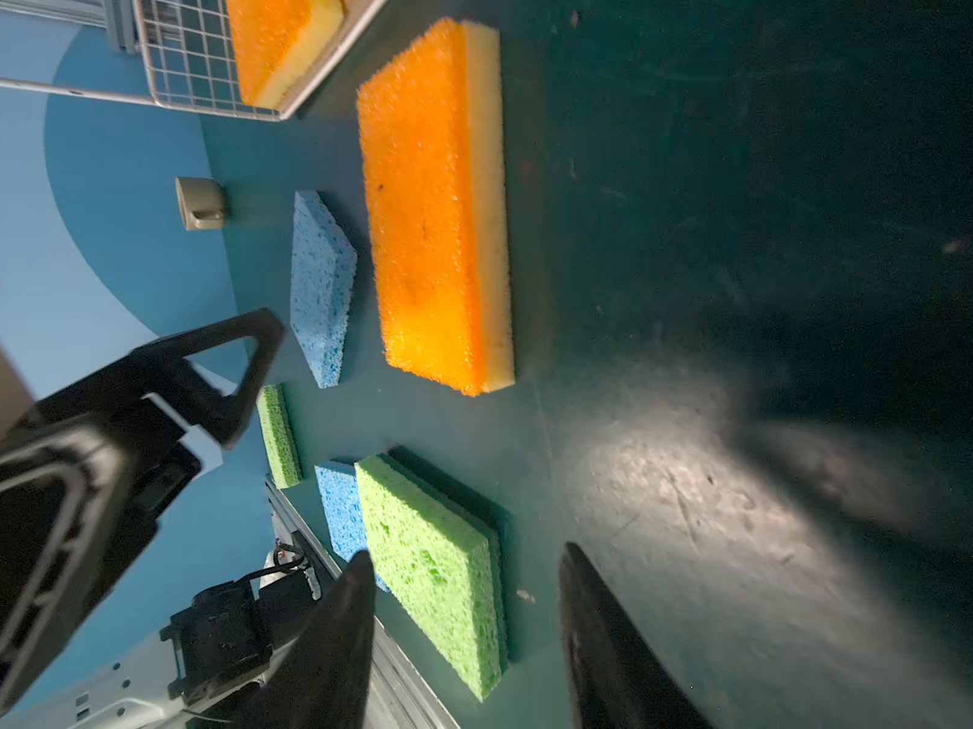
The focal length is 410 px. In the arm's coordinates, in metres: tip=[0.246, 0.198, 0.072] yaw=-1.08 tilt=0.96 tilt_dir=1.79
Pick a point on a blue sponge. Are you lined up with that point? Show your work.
Blue sponge: pixel (323, 251)
Where the gripper would land if lowered straight down: (611, 471)
Offset right in the picture ≈ -0.204 m
Offset up in the picture ≈ 0.056 m
Picture right, in the arm's axes = (cos(yaw), sin(yaw)) = (cos(-1.08), sin(-1.08)) = (0.471, -0.882)
Picture up, in the arm's axes = (-sin(yaw), cos(yaw)) = (0.882, 0.471)
Move = offset right × picture right + offset up × picture up = -0.204 × (0.471, -0.882) + 0.056 × (0.882, 0.471) = (-0.047, 0.206) m
Goal = tip + move = (0.246, 0.198) + (-0.047, 0.206) = (0.199, 0.404) m
Length of the move = √((-0.047)² + 0.206²) = 0.211 m
Lined up (within 0.02 m)? 0.211 ≥ 0.02, so no
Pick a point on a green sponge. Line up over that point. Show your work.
Green sponge: pixel (432, 548)
Where the gripper would land if lowered straight down: (611, 471)
Offset right in the picture ≈ -0.078 m
Offset up in the picture ≈ -0.072 m
Picture right, in the arm's axes = (cos(yaw), sin(yaw)) = (cos(-1.08), sin(-1.08)) = (0.471, -0.882)
Picture up, in the arm's axes = (-sin(yaw), cos(yaw)) = (0.882, 0.471)
Move = offset right × picture right + offset up × picture up = -0.078 × (0.471, -0.882) + (-0.072) × (0.882, 0.471) = (-0.100, 0.035) m
Goal = tip + move = (0.246, 0.198) + (-0.100, 0.035) = (0.146, 0.233) m
Length of the move = √((-0.100)² + 0.035²) = 0.106 m
Lined up before moving (within 0.02 m)? 0.106 ≥ 0.02, so no
